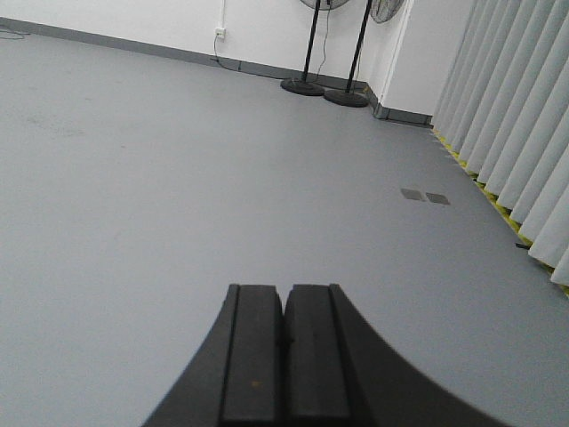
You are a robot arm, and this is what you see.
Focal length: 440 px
1. Distance from camera: which is greater, the yellow floor strip @ [481, 186] or the spot at pixel [427, 330]?
1. the spot at pixel [427, 330]
2. the yellow floor strip @ [481, 186]
2
2. What's the camera-distance offset of the spot at pixel [80, 182] beyond the spot at pixel [460, 350]?
1. 207 centimeters
2. 49 centimeters
3. 424 centimeters
4. 101 centimeters
2
3. distance camera the spot at pixel [22, 56]
1. 333 centimeters
2. 156 centimeters
1
4. Tell me which of the spot at pixel [167, 167] and the spot at pixel [105, 262] sits nearer to the lens.
1. the spot at pixel [167, 167]
2. the spot at pixel [105, 262]
2
5. How far would I have to move to get from the yellow floor strip @ [481, 186] to the spot at pixel [460, 350] in a straight line?
1. 147 centimeters
2. 52 centimeters
3. 31 centimeters
4. 88 centimeters
1
6. What is the distance between the spot at pixel [167, 167] and the spot at pixel [427, 330], measured point to point?
1. 71 centimeters
2. 269 centimeters
3. 138 centimeters
4. 526 centimeters
3
7. Is the separation between the spot at pixel [305, 207] and the camera under 400 centimeters?
1. Yes
2. No
1
